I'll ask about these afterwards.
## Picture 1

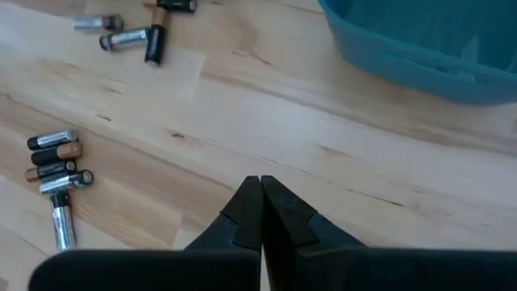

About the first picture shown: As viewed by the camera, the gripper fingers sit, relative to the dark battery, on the right.
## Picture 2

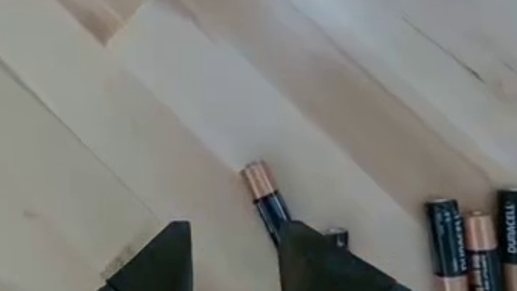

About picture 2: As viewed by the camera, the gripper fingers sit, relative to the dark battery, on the left.
